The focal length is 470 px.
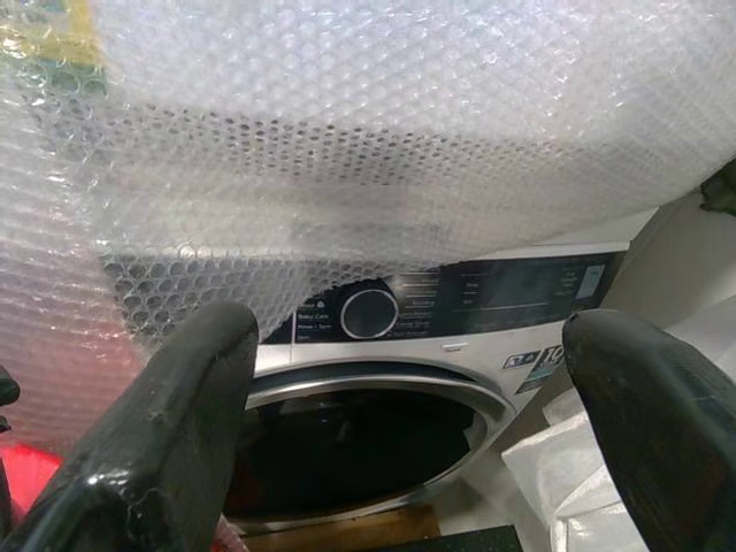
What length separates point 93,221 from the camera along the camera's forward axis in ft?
0.71

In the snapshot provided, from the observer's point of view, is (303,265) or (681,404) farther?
(303,265)

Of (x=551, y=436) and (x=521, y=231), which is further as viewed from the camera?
(x=551, y=436)

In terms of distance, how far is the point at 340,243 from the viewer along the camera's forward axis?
0.985 ft

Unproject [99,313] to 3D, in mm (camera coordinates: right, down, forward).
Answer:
(-138, 17, 229)

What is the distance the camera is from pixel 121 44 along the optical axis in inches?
7.13

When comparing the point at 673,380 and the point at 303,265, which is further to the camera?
the point at 303,265

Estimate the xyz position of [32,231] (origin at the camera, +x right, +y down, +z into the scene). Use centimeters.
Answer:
(-15.2, -2.2, 20.2)

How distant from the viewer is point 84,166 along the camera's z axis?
205 mm

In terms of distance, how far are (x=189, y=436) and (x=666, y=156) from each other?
0.34 meters

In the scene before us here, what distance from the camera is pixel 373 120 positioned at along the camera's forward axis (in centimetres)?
22.7

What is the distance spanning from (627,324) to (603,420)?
0.75 inches

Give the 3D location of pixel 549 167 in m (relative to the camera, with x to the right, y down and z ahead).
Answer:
(0.103, -0.067, 0.270)

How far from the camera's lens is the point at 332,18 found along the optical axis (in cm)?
18.7

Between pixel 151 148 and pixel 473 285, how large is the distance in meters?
0.28

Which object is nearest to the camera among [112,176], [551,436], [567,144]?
[112,176]

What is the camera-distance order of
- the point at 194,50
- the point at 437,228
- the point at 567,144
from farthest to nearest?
the point at 437,228 → the point at 567,144 → the point at 194,50

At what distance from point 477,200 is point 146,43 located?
0.19 m

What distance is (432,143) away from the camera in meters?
0.24

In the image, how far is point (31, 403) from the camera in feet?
0.79

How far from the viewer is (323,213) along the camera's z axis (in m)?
0.28

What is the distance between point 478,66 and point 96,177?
185 mm

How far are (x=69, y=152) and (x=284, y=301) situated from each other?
0.540 feet
